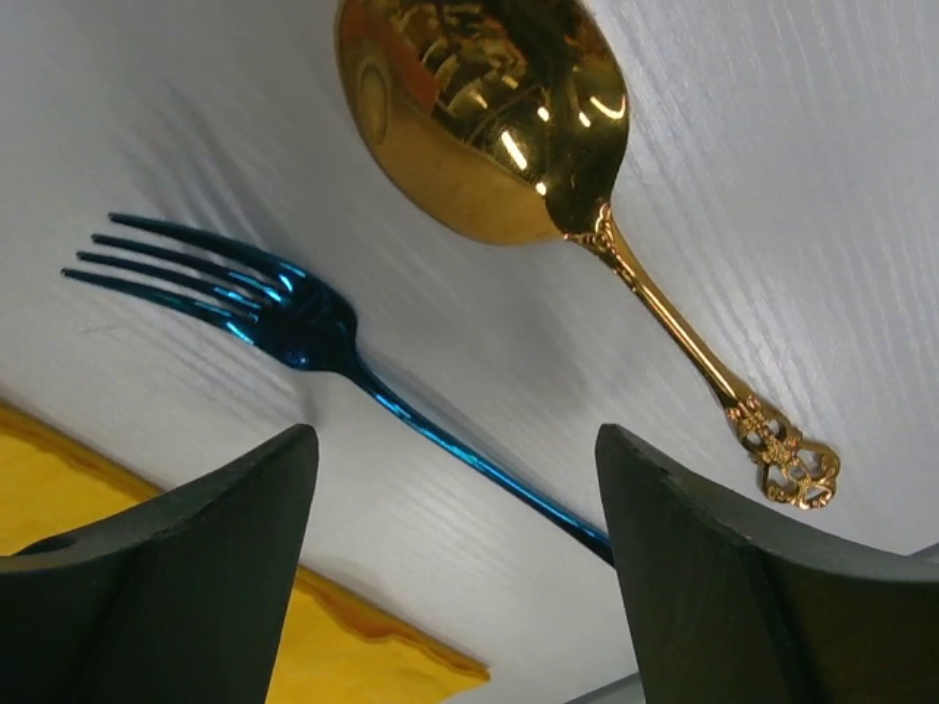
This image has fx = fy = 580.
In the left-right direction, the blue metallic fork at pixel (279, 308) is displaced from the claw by 3.9cm to the left.
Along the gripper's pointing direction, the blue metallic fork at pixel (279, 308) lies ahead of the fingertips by 1.2cm.
